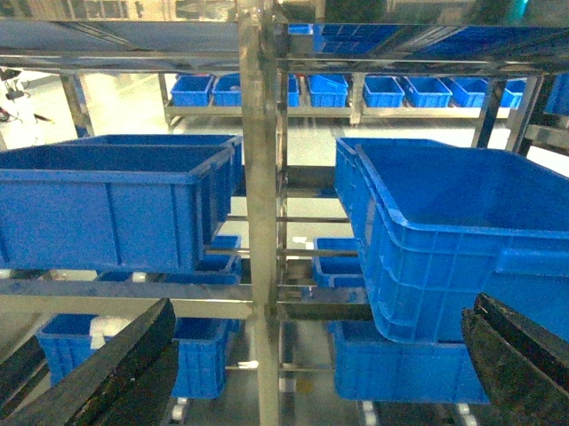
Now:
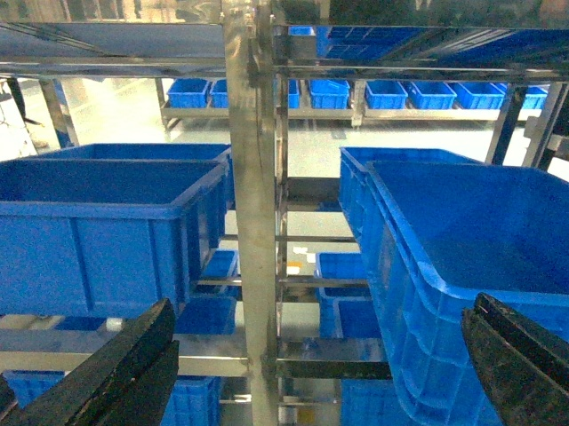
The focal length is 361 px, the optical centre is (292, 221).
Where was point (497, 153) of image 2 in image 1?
[480, 141]
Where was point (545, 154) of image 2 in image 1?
[523, 143]
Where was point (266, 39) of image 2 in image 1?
[269, 33]
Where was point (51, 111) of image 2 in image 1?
[70, 106]
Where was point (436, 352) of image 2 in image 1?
[403, 279]
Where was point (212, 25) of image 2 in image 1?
[229, 23]
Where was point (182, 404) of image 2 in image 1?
[193, 361]
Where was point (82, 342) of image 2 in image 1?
[113, 289]
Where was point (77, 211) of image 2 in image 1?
[109, 177]
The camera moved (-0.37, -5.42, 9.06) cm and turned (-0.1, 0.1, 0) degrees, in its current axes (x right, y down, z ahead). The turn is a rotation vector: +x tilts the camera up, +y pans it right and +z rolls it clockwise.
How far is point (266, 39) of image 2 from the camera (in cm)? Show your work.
Same point in image 1: (269, 33)
Lens distortion: small
Without the rotation = (269, 33) rotated by (0.1, -0.1, 0) degrees = (268, 32)
Parallax in y = 32 - 39 = -7 px, too small to triangulate
Depth by eye ≈ 27.2 cm
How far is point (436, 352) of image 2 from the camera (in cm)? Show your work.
Same point in image 1: (403, 279)
Lens distortion: small
Without the rotation = (403, 279) rotated by (0.1, -0.1, 0) degrees = (402, 278)
Parallax in y = 278 - 352 = -74 px
Pixels from centre = 278 - 221 = 57 px
Depth = (focal length · move down - pixels from centre · move ahead) / parallax = (361 · (-5.42) - 57 · 9.06) / (-74) = (-1956.62 - 516.42) / (-74) = -2473.04 / (-74) = 33.4 cm
